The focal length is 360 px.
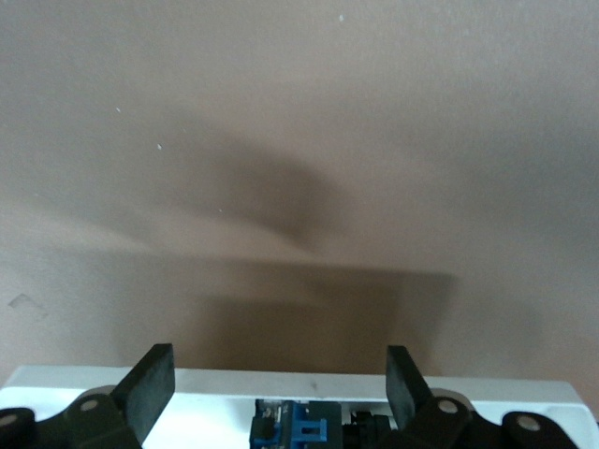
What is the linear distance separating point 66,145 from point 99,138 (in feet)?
0.064

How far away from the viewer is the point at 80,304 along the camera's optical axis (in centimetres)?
26.0

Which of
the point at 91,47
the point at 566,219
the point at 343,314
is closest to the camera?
the point at 91,47

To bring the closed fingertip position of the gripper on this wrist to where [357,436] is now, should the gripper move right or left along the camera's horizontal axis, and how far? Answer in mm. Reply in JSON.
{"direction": "right", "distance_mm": 36}

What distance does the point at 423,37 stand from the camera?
0.161 metres

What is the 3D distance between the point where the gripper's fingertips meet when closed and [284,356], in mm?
129

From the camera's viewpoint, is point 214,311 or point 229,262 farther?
point 214,311

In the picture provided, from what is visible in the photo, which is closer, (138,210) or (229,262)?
(138,210)

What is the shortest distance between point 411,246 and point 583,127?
0.347 ft

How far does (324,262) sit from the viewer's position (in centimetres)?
23.3

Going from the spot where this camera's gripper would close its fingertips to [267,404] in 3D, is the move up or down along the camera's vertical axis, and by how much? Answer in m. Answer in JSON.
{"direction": "down", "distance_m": 0.021}

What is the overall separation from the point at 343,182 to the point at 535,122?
0.100 m

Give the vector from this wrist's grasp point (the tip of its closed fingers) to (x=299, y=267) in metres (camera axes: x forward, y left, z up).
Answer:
(0.072, -0.009, 0.037)

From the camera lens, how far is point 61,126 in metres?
0.187

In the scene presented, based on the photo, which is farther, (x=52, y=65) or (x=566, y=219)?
(x=566, y=219)

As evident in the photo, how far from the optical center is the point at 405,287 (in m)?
0.243

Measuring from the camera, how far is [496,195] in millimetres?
203

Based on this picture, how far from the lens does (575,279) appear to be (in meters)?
0.236

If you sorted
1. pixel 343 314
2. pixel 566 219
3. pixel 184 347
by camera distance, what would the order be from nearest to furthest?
pixel 566 219 → pixel 343 314 → pixel 184 347

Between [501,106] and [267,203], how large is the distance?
0.428 ft

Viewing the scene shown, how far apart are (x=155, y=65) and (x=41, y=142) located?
0.080 metres

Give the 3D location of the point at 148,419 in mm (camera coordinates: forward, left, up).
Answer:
(127, 55, -68)

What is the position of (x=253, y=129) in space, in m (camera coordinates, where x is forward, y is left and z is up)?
(0.186, 0.025, 0.051)

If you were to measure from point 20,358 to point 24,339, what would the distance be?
29mm

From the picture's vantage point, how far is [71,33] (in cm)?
16.3

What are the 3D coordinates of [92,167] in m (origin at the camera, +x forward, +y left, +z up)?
(0.200, 0.117, 0.034)

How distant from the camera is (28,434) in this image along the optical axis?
0.324ft
